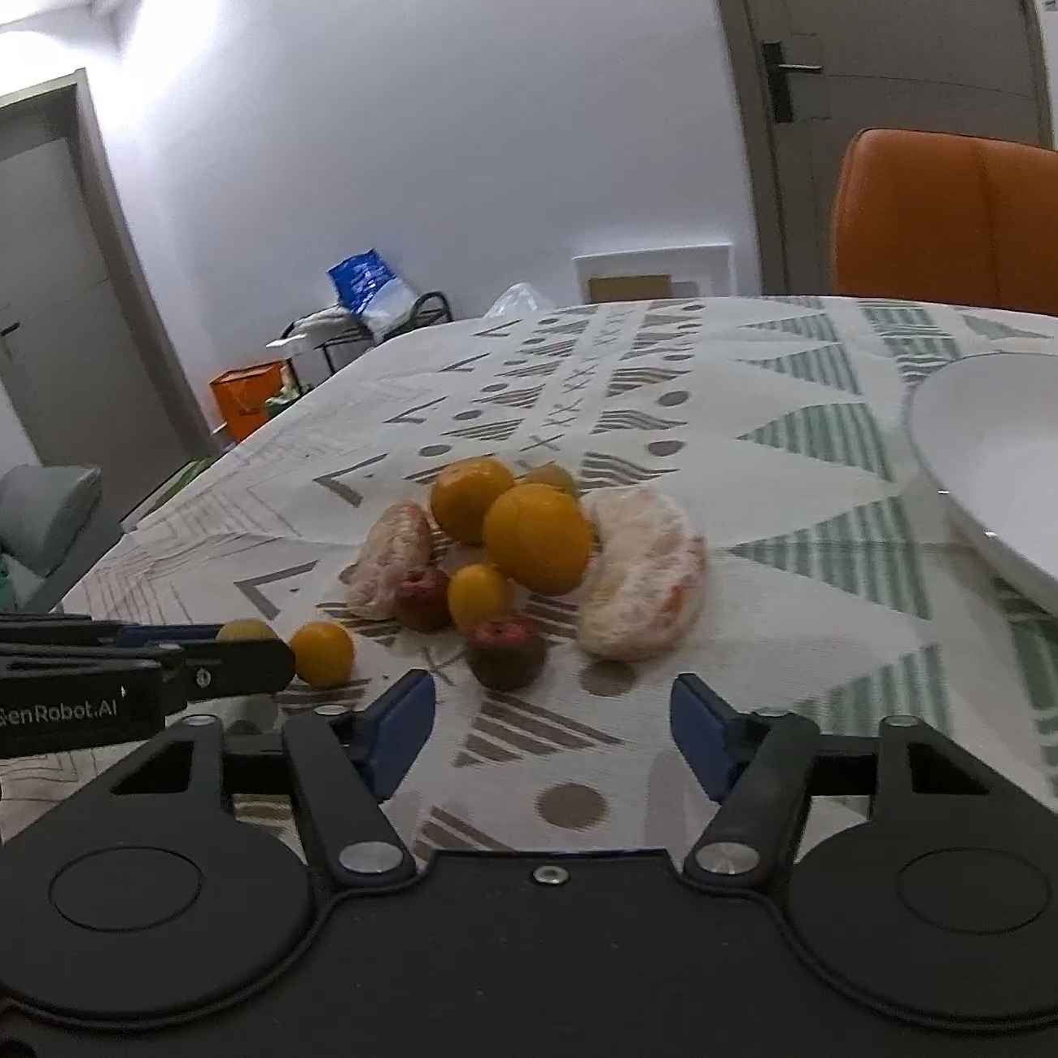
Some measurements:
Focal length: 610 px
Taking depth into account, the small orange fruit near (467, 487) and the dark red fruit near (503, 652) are 8.8 centimeters apart.
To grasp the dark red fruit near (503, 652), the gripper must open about 2.6 centimeters.
